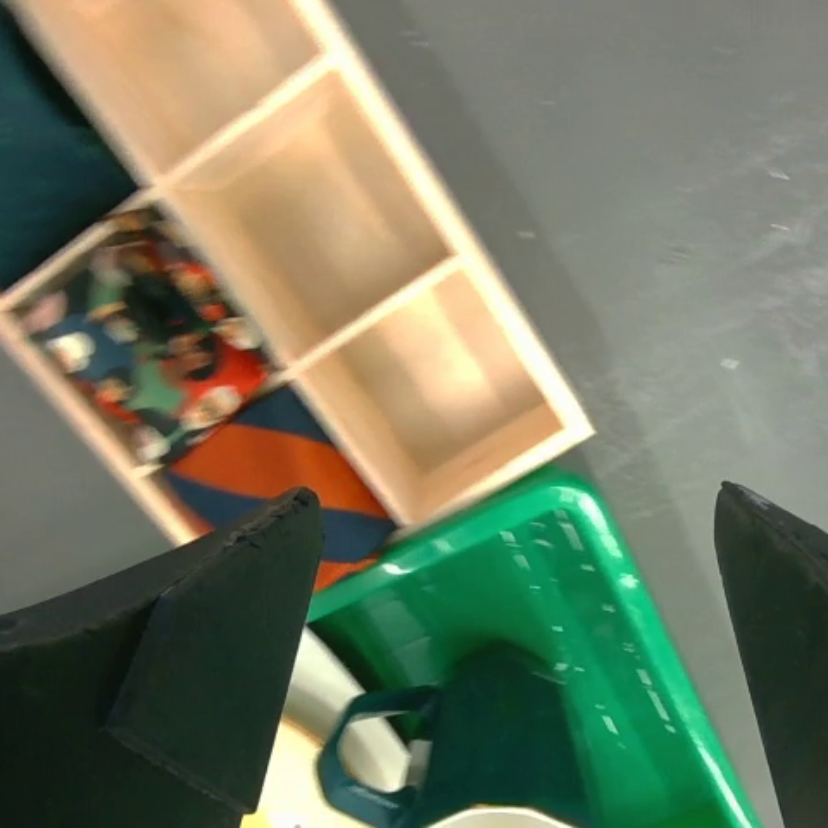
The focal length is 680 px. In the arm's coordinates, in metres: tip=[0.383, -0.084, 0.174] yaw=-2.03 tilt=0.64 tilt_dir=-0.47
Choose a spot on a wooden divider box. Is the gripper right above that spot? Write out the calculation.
Wooden divider box: pixel (383, 259)
Going straight down, the gripper lands at: (516, 381)
Error right in the image ~ -0.055 m
Error up in the image ~ 0.053 m
Image right, in the arm's axes = (cos(yaw), sin(yaw)) = (cos(-2.03), sin(-2.03)) = (-0.443, -0.896)
Image up, in the arm's axes = (-sin(yaw), cos(yaw)) = (0.896, -0.443)
Move = error right * image right + error up * image up = -0.055 * (-0.443, -0.896) + 0.053 * (0.896, -0.443) = (0.072, 0.026) m
Target = tip + move = (0.383, -0.084) + (0.072, 0.026) = (0.455, -0.058) m
Length of the move = sqrt(0.072**2 + 0.026**2) = 0.077 m
Lined up (within 0.02 m)? 0.077 >= 0.02, so no
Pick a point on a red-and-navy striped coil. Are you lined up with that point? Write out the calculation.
Red-and-navy striped coil: pixel (269, 475)
Going straight down, the gripper lands at: (516, 381)
Error right in the image ~ -0.087 m
Error up in the image ~ -0.021 m
Image right, in the arm's axes = (cos(yaw), sin(yaw)) = (cos(-2.03), sin(-2.03)) = (-0.443, -0.896)
Image up, in the arm's axes = (-sin(yaw), cos(yaw)) = (0.896, -0.443)
Move = error right * image right + error up * image up = -0.087 * (-0.443, -0.896) + (-0.021) * (0.896, -0.443) = (0.020, 0.087) m
Target = tip + move = (0.383, -0.084) + (0.020, 0.087) = (0.403, 0.003) m
Length of the move = sqrt(0.020**2 + 0.087**2) = 0.089 m
Lined up (within 0.02 m)? 0.089 >= 0.02, so no
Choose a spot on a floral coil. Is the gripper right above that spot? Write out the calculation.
Floral coil: pixel (142, 337)
Going straight down, the gripper lands at: (516, 381)
Error right in the image ~ -0.117 m
Error up in the image ~ 0.030 m
Image right, in the arm's axes = (cos(yaw), sin(yaw)) = (cos(-2.03), sin(-2.03)) = (-0.443, -0.896)
Image up, in the arm's axes = (-sin(yaw), cos(yaw)) = (0.896, -0.443)
Move = error right * image right + error up * image up = -0.117 * (-0.443, -0.896) + 0.030 * (0.896, -0.443) = (0.079, 0.092) m
Target = tip + move = (0.383, -0.084) + (0.079, 0.092) = (0.462, 0.008) m
Length of the move = sqrt(0.079**2 + 0.092**2) = 0.121 m
Lined up (within 0.02 m)? 0.121 >= 0.02, so no
